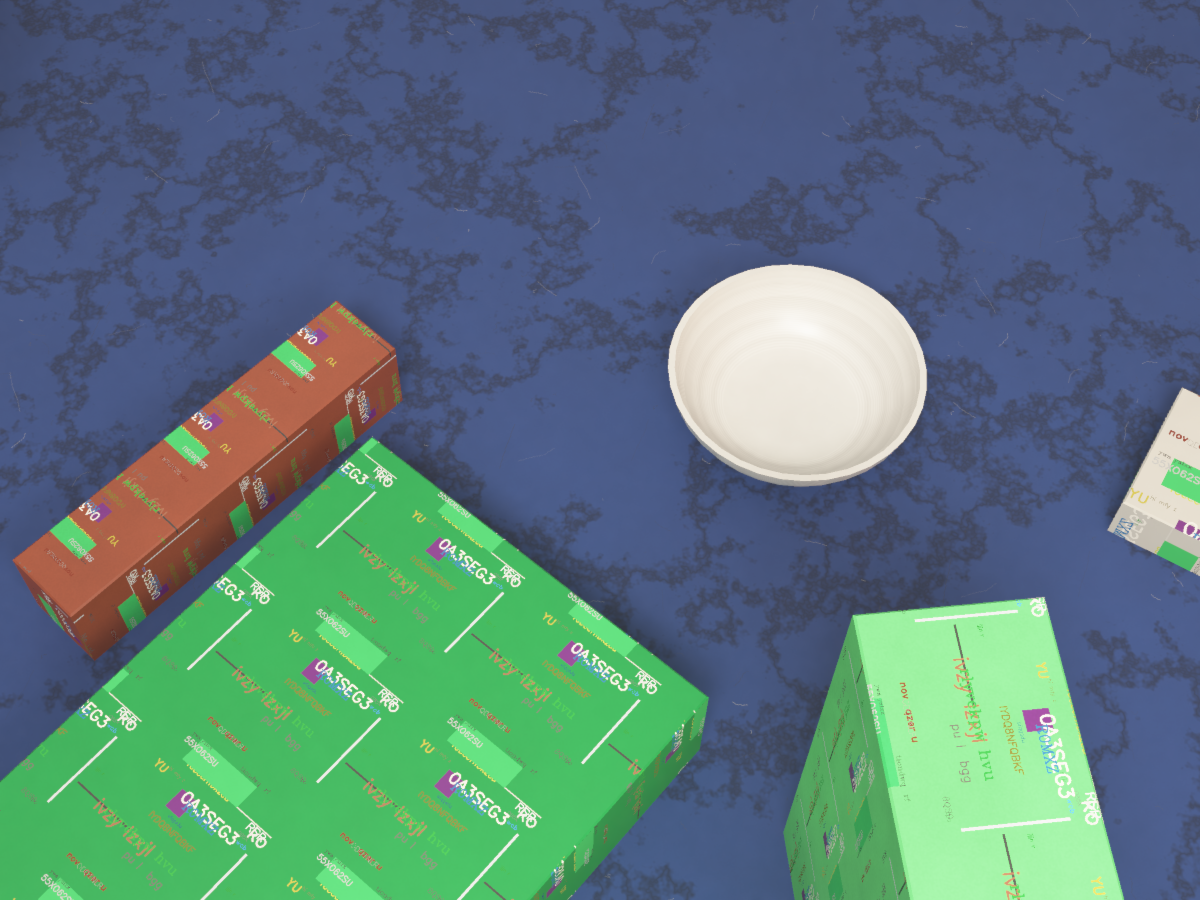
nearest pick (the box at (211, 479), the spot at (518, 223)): box at (211, 479)
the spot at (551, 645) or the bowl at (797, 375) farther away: bowl at (797, 375)
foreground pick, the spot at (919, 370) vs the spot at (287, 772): spot at (287, 772)
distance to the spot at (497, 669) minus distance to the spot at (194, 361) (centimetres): -14.0
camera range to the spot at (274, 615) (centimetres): 71.6
